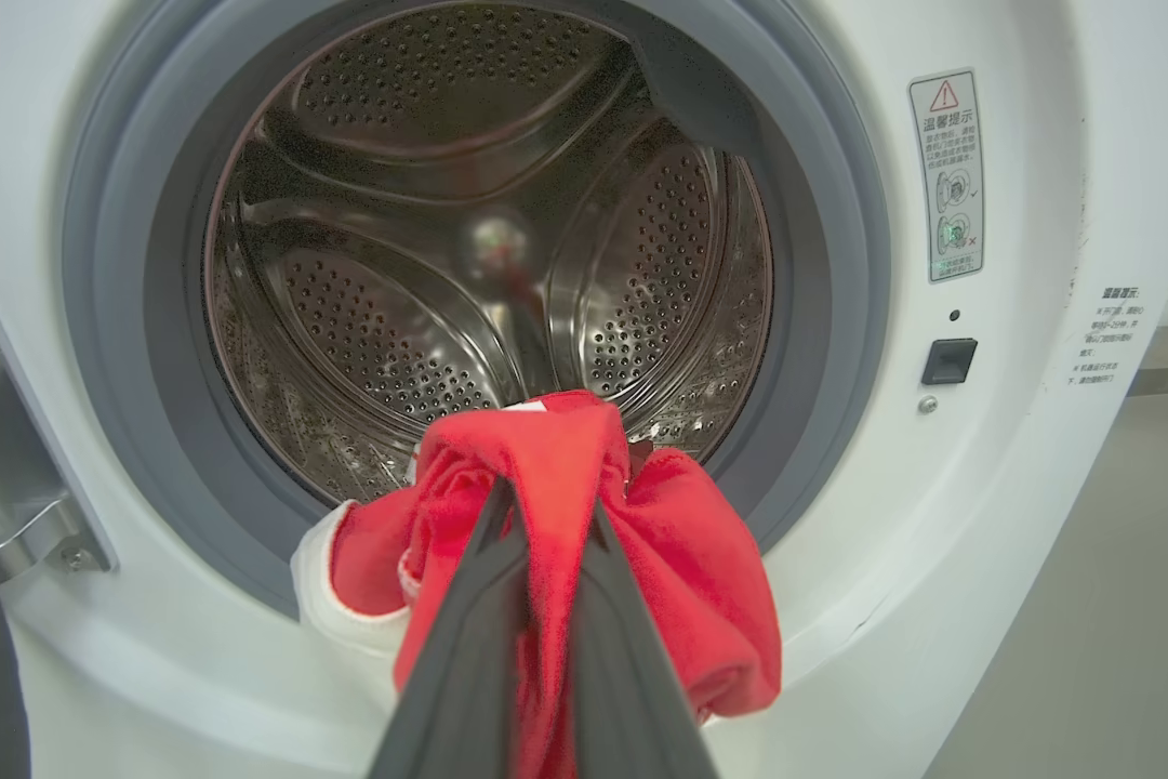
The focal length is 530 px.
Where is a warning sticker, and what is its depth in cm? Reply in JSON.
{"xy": [941, 95], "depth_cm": 19.1}
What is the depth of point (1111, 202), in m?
0.198
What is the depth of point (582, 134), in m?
0.489
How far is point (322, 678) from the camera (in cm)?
28.9
